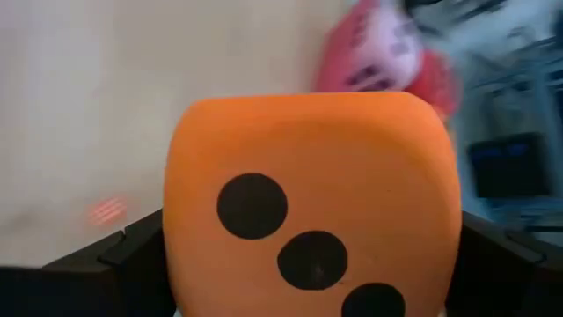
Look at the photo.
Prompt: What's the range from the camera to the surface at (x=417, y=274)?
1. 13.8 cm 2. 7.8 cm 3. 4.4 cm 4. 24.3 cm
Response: 2

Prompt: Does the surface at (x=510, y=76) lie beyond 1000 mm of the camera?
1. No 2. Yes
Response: 2

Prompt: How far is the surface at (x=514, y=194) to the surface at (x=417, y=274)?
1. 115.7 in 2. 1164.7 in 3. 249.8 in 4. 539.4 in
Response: 1

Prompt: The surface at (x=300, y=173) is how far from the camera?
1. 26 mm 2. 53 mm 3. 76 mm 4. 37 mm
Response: 3

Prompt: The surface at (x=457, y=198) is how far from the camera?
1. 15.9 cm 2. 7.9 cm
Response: 2

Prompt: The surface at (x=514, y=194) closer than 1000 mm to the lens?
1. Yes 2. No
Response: 2

